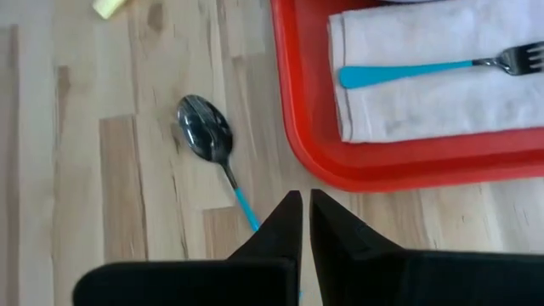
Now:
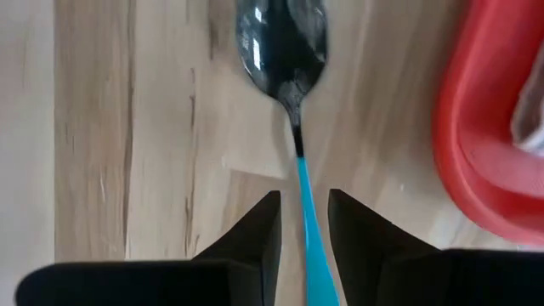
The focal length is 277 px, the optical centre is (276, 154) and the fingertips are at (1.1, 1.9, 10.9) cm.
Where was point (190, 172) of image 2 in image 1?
[180, 218]
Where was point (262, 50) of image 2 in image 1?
[193, 135]
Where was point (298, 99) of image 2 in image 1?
[225, 157]
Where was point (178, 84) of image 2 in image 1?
[164, 171]
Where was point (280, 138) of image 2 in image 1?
[224, 182]
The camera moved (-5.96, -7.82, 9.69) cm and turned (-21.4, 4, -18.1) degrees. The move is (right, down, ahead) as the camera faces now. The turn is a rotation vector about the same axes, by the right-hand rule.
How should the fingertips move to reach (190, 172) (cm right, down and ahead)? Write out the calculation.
In image 1: (180, 218)
Lens distortion: small
With the camera's turn undone = (180, 218) rotated by (21.4, -4, 18.1) degrees = (158, 78)
Parallax in y = 78 − 172 = -94 px
Pixels from centre = 78 − 154 = -76 px
Depth = (focal length × move down − pixels from centre × move ahead) / parallax = (277 × (-7.82) − (-76) × 9.69) / (-94) = (-2166.14 − (-736.44)) / (-94) = -1429.7 / (-94) = 15.2 cm
Right of the camera = (x − centre x) × depth / focal length = (190 − 276) × 15.2 / 277 = -4.7 cm
Down from the camera = (y − centre y) × depth / focal length = (172 − 154) × 15.2 / 277 = 1.0 cm
From the fingertips = (right, down, depth) − fingertips = (-4.7, 1.0, 15.2) − (1.1, 1.9, 10.9) = (-5.8, -0.9, 4.3) cm
Between the fingers? no
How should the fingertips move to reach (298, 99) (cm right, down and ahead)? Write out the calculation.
In image 1: (225, 157)
Lens distortion: small
With the camera's turn undone = (225, 157) rotated by (21.4, -4, 18.1) degrees = (219, 28)
Parallax in x = 219 − 298 = -79 px
Pixels from centre = 219 − 276 = -57 px
Depth = (focal length × move right − pixels from centre × move ahead) / parallax = (277 × (-5.96) − (-57) × 9.69) / (-79) = (-1650.92 − (-552.33)) / (-79) = -1098.59 / (-79) = 13.9 cm
Right of the camera = (x − centre x) × depth / focal length = (298 − 276) × 13.9 / 277 = 1.1 cm
Down from the camera = (y − centre y) × depth / focal length = (99 − 154) × 13.9 / 277 = -2.8 cm
From the fingertips = (right, down, depth) − fingertips = (1.1, -2.8, 13.9) − (1.1, 1.9, 10.9) = (0.0, -4.7, 3.0) cm
Between the fingers? no
